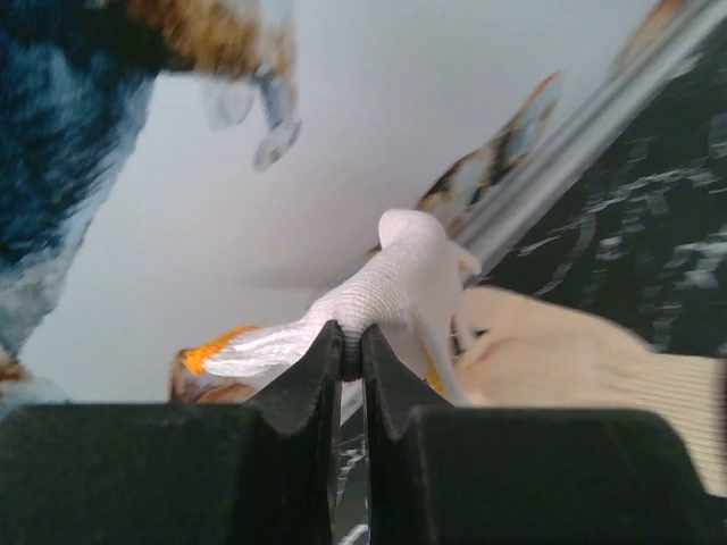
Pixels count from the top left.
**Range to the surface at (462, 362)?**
Somewhere near 29.1 centimeters.

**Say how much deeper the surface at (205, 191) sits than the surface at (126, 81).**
About 5.1 centimeters further away.

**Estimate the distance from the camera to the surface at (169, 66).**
Roughly 17.7 centimeters from the viewpoint.

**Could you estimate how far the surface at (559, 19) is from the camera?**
Depth: 34.0 centimeters.

